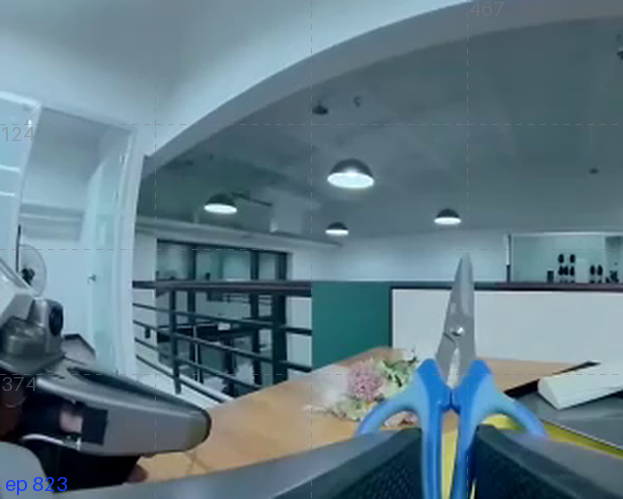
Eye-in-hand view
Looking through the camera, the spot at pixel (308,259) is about 6.17 metres away.
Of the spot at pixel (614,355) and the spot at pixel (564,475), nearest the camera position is the spot at pixel (564,475).
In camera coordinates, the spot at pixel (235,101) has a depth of 2.10 metres.
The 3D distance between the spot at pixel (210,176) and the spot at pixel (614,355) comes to 6.03 metres.
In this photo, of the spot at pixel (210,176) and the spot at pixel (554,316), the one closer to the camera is the spot at pixel (554,316).
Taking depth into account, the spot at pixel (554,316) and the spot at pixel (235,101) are 2.20 metres apart.
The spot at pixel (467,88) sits 2.95 metres from the camera.
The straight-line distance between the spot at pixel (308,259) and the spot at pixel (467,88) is 4.14 metres.
